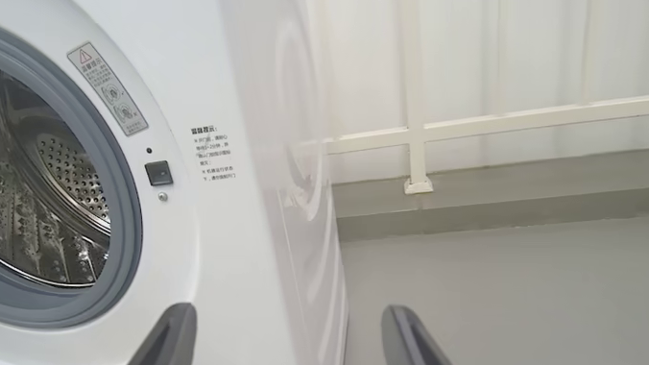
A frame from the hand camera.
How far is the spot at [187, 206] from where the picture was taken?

17.1 inches.

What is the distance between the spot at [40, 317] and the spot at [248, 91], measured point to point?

14.4 inches.

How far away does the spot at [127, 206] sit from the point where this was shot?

17.3 inches.

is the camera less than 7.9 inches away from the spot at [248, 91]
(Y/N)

N.

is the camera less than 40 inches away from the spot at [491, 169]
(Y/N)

N.

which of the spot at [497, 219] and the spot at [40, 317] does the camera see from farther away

The spot at [497, 219].

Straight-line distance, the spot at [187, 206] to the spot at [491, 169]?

45.7 inches.

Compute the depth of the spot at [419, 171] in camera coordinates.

52.3 inches.

